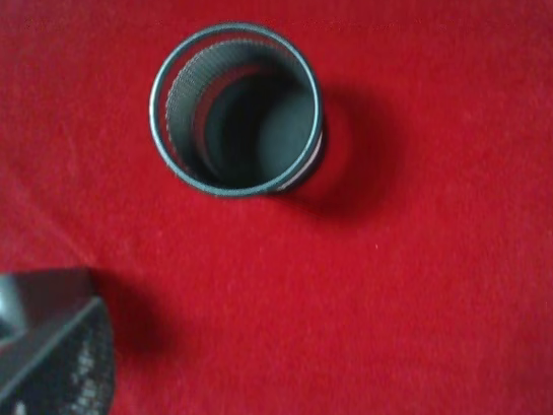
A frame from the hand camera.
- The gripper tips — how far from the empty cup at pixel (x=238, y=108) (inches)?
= 11.8
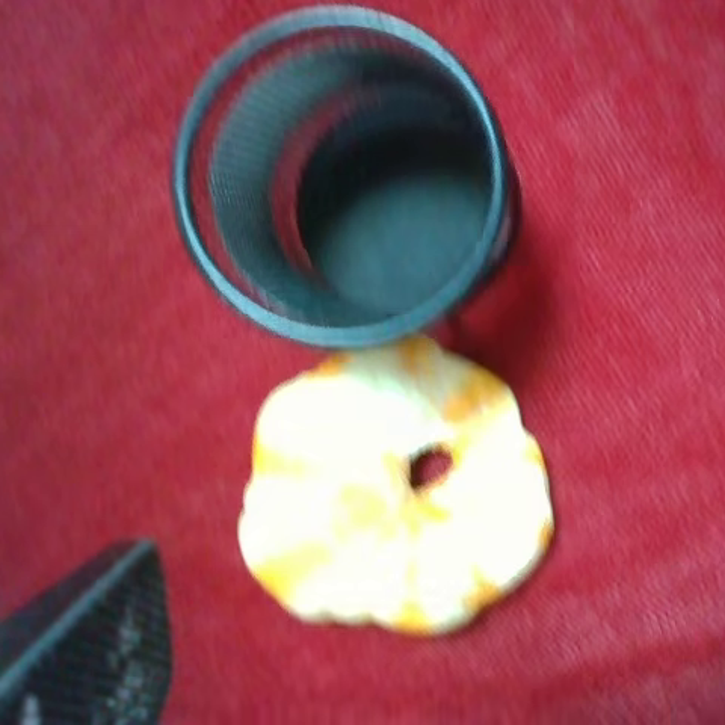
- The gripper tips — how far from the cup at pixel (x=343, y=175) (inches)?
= 8.6
